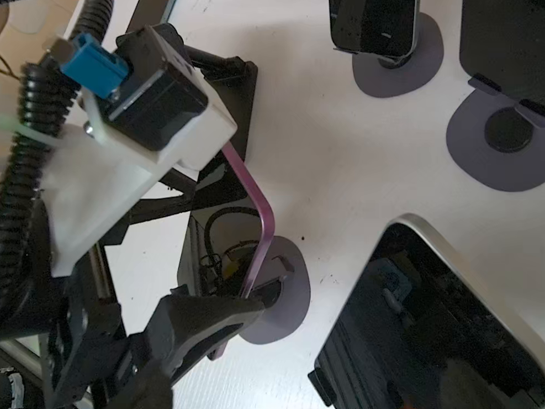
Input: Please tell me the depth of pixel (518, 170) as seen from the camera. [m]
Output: 0.254 meters.
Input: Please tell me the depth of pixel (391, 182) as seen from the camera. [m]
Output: 0.300 meters.
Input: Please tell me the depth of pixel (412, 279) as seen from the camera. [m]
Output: 0.139 meters.
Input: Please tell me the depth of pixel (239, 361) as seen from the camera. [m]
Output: 0.332 meters.
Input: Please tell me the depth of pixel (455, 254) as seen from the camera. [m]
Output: 0.126 meters.
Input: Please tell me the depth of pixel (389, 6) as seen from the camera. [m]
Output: 0.248 meters.
